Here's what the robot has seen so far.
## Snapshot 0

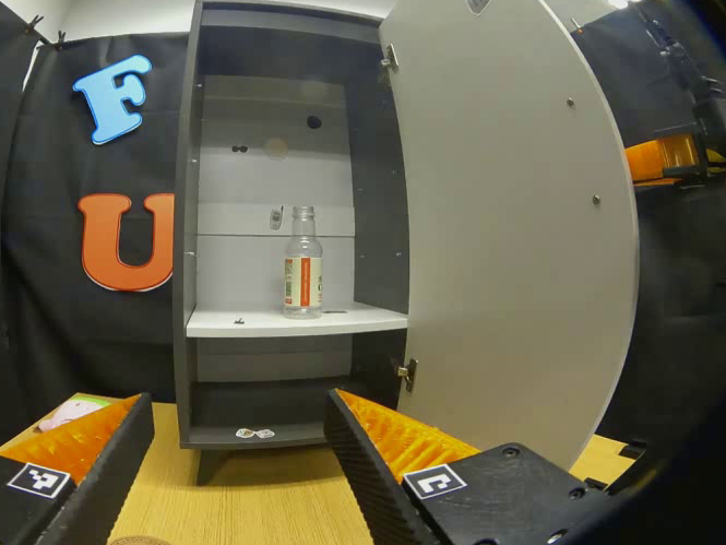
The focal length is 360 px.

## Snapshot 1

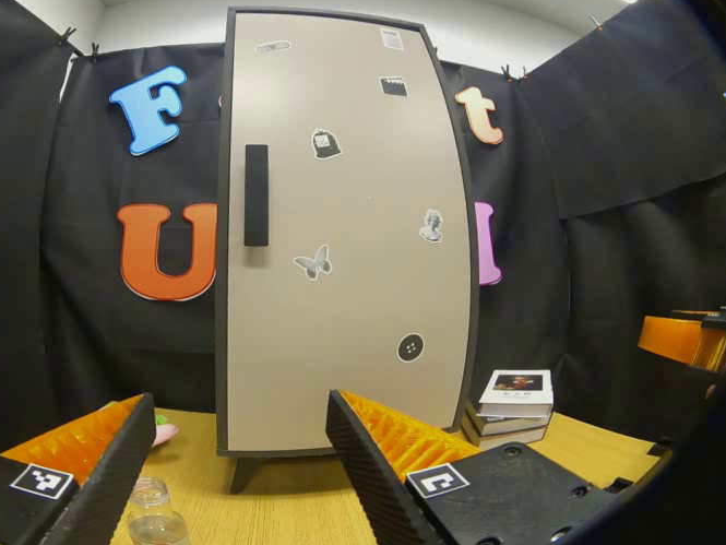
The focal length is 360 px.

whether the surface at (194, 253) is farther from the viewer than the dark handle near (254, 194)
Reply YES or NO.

YES

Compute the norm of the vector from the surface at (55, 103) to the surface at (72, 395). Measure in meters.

1.018 metres

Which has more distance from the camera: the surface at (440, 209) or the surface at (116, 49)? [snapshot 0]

The surface at (116, 49)

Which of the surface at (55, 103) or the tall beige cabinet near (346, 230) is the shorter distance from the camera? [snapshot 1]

The tall beige cabinet near (346, 230)

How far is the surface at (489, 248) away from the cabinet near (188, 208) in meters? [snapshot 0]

0.399 metres

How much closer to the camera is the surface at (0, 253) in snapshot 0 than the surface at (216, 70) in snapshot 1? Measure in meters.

0.356 metres

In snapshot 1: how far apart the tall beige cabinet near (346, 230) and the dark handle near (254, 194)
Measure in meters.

0.131 metres

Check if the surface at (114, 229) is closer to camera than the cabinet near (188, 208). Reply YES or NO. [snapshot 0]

NO

